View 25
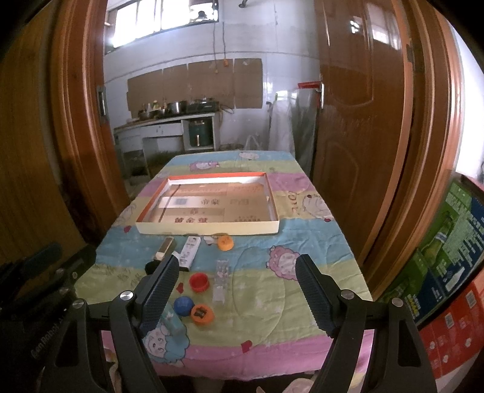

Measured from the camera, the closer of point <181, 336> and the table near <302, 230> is point <181, 336>.
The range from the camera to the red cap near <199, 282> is 0.27 m.
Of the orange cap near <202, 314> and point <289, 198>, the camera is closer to the orange cap near <202, 314>.
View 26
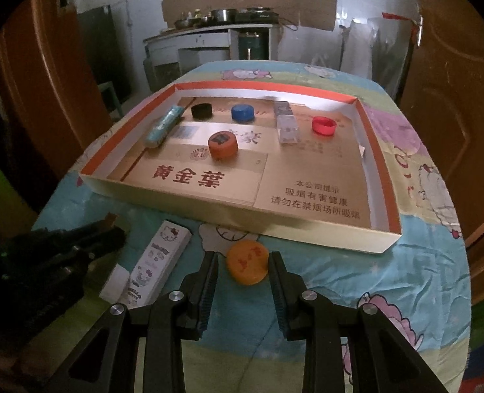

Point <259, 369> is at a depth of 0.09 m.
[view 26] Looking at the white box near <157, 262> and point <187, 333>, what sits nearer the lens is point <187, 333>.
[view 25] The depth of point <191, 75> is 1.82 m.
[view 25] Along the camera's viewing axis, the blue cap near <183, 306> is 0.23 m out.
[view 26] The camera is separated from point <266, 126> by 0.24 m.
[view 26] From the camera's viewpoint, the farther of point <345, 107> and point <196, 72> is point <196, 72>.
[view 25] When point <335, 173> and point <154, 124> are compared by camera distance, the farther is point <154, 124>.
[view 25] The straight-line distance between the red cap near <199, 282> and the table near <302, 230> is 0.23 m.
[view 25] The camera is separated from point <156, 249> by 0.34 m.
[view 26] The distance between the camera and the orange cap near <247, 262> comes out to 0.12 m.
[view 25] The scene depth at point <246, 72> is 1.80 m.
